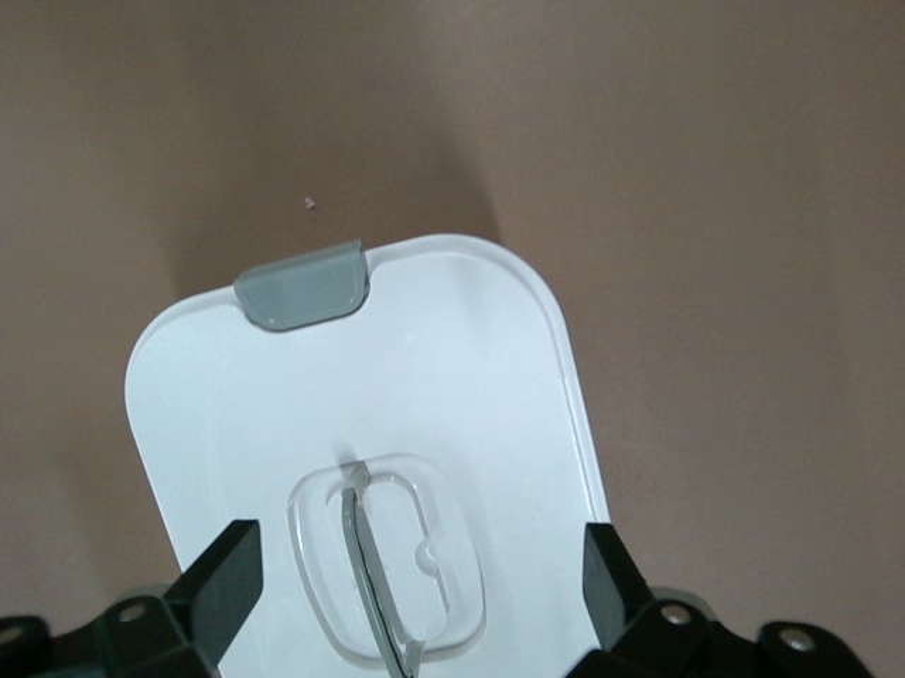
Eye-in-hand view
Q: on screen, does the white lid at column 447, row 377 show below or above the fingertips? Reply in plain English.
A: The white lid at column 447, row 377 appears above the fingertips in the image.
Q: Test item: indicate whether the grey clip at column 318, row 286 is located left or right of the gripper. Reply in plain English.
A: In this image, the grey clip at column 318, row 286 sits on the gripper's left.
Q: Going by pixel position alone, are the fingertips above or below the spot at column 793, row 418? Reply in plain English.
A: The fingertips appear below the spot at column 793, row 418 in the image.
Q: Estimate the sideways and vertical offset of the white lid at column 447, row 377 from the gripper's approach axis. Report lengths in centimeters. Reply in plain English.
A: Aligning the claw with the white lid at column 447, row 377 in the end effector's frame takes 0.6 centimeters to the right and 3.7 centimeters up.
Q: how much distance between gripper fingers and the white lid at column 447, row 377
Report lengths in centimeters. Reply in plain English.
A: The distance separating the white lid at column 447, row 377 from the fingertips is 11.1 centimeters.
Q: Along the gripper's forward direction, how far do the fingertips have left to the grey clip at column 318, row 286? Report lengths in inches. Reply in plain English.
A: The remaining forward travel before the fingers are even with the grey clip at column 318, row 286 is 3.9 inches.
